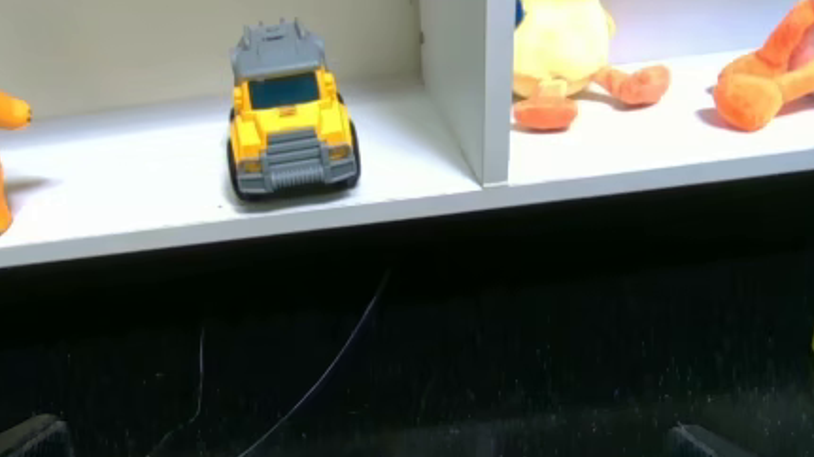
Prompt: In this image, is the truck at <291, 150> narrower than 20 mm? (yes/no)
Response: No

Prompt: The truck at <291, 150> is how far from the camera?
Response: 27.8 cm, roughly.

